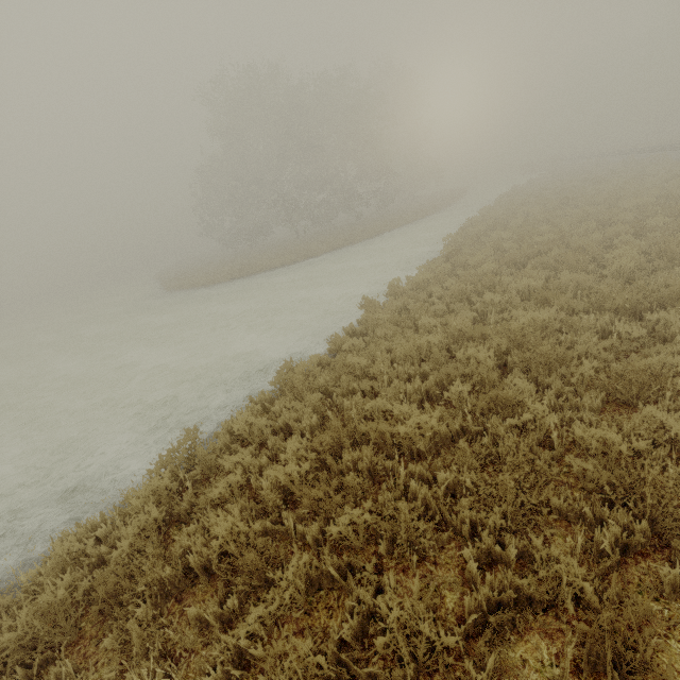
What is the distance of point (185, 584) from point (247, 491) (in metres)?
1.14

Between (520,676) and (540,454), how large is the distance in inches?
80.8

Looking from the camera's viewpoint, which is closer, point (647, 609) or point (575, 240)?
point (647, 609)

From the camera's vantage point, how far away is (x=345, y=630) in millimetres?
2770

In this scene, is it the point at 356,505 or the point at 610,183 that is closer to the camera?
the point at 356,505

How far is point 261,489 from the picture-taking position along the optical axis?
178 inches

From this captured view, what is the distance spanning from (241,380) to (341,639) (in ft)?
21.9

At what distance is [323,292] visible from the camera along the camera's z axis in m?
15.9

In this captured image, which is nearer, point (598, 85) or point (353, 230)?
point (353, 230)

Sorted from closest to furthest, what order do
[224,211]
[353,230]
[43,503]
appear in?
[43,503] < [353,230] < [224,211]

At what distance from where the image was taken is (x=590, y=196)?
56.4ft

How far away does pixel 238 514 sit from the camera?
3957mm

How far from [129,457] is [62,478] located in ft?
4.64

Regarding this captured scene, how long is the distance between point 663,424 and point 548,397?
1.16 meters

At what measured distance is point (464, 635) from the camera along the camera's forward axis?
2.74 metres

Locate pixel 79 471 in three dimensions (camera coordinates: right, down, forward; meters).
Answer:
(-5.35, 2.69, 6.97)

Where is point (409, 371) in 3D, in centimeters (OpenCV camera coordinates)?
(130, 58, 633)

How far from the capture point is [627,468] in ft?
11.4

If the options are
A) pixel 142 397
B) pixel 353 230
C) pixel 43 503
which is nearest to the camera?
pixel 43 503

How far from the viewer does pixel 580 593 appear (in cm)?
269

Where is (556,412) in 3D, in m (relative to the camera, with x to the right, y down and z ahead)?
(3.02, 1.02, 4.75)
